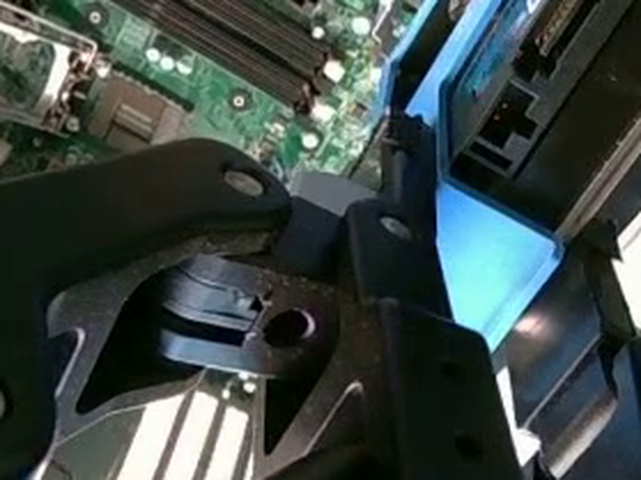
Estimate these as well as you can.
Operator: Is it the case that pixel (67,267) lies farther from the camera than pixel (189,51)? Return a boolean.
Robot: false
Operator: Is it the case that pixel (322,336) lies farther from the camera than pixel (184,53)? Return a boolean.
Robot: false
Operator: Is it the case that pixel (538,249) lies farther from the camera than pixel (389,276)? Return a boolean.
Robot: true
Operator: Can you tell how far pixel (348,336) is from the camera? [mm]
Robot: about 98 millimetres
Operator: In the actual world, pixel (184,53) is how far from pixel (189,51)? [mm]
Robot: about 3 millimetres
Operator: Pixel (67,267) and pixel (322,336): distance? [mm]
Robot: about 36 millimetres
